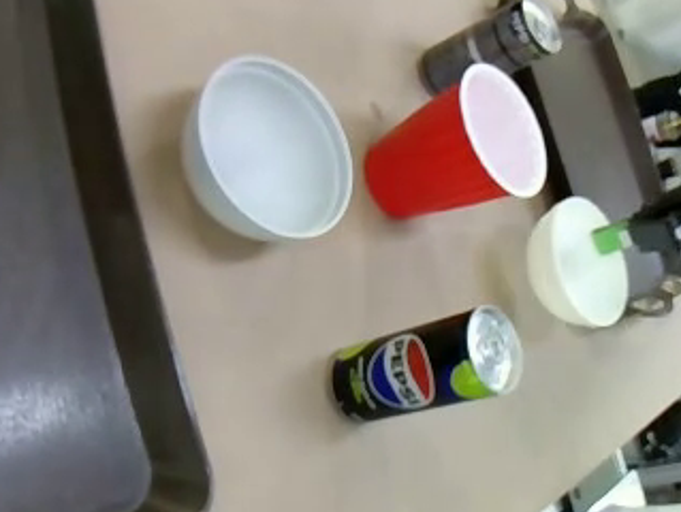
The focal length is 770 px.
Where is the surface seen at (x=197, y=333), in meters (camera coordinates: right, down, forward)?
(-0.085, 0.044, 0.451)

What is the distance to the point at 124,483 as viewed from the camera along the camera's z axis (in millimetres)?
384

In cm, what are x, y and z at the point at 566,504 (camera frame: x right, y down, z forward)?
(29.9, 32.8, 95.9)

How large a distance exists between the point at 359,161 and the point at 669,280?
514mm

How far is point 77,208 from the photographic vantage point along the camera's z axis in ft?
1.345

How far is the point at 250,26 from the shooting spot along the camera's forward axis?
0.558 meters

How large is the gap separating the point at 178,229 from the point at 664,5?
5029mm

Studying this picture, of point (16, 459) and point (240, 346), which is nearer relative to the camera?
point (16, 459)

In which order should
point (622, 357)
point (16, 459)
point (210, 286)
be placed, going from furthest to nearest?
point (622, 357)
point (210, 286)
point (16, 459)

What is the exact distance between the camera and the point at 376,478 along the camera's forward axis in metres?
0.515

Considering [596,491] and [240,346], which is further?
[596,491]

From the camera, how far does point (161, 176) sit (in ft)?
1.493

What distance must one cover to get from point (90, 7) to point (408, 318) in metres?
0.319

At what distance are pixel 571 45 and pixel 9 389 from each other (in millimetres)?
779

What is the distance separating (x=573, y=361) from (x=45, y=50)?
55.6 centimetres

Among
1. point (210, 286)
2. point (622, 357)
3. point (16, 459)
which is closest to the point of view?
point (16, 459)

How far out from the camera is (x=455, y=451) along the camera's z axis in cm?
57.6

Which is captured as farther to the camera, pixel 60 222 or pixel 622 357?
pixel 622 357

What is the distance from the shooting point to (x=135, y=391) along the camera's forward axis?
0.400 meters

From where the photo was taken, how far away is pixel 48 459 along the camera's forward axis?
1.167ft

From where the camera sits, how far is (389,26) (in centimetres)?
68.1

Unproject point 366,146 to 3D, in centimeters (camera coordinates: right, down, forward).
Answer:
(1.9, -8.7, 60.4)

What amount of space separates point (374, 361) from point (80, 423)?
0.181 meters
